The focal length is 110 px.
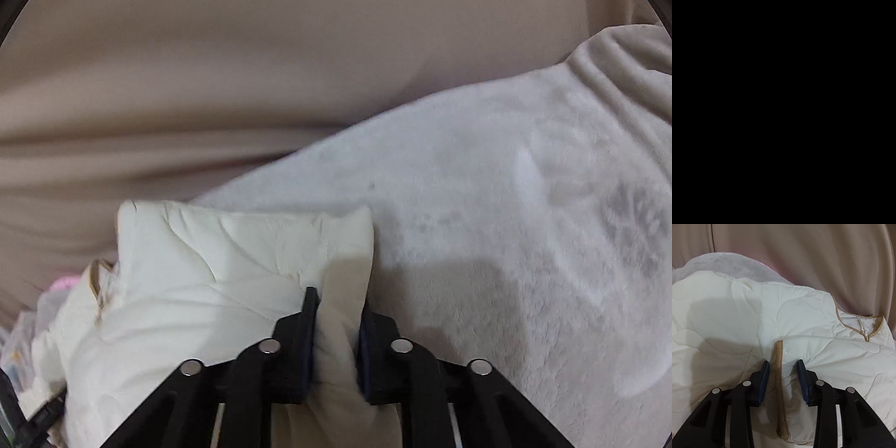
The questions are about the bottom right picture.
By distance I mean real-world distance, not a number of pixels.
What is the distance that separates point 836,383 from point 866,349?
0.103 meters

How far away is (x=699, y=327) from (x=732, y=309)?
42 mm

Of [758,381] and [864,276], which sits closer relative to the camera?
[758,381]

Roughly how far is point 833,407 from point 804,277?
253mm

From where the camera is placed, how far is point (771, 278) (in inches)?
7.78

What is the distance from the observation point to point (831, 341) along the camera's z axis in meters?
0.143

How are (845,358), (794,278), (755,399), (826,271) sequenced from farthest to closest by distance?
(794,278) → (826,271) → (845,358) → (755,399)

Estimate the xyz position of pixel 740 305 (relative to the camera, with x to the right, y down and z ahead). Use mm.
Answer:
(-51, -36, 113)

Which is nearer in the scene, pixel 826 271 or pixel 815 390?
pixel 815 390

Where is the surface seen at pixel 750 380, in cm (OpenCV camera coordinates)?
(-2.9, 3.8, 8.2)

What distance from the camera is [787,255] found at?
0.603 feet

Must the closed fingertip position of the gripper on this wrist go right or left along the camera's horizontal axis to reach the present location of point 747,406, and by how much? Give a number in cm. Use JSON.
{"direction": "left", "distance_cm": 2.3}

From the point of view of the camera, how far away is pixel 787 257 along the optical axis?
0.188m

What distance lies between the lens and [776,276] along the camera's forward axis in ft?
0.671

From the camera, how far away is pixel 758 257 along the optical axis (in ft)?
0.632

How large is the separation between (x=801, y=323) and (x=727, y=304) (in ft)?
0.319

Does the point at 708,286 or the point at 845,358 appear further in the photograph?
the point at 845,358

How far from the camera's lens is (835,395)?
0.067 meters

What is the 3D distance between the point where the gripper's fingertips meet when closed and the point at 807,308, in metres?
0.089

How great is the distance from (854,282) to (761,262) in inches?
8.92

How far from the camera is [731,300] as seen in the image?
10.9cm

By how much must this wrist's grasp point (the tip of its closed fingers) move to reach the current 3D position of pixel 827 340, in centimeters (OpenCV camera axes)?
(6.3, -2.8, 1.0)

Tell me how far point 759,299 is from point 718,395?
11.8 centimetres

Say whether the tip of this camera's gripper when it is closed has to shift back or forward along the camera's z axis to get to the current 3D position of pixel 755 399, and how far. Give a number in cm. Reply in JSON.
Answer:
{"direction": "back", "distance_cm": 6.6}

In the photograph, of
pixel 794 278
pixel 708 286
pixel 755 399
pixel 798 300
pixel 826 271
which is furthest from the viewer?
pixel 794 278

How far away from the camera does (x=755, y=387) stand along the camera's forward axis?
0.075 meters

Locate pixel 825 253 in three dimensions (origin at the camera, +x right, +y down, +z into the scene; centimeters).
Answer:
(8.8, -17.2, 15.9)
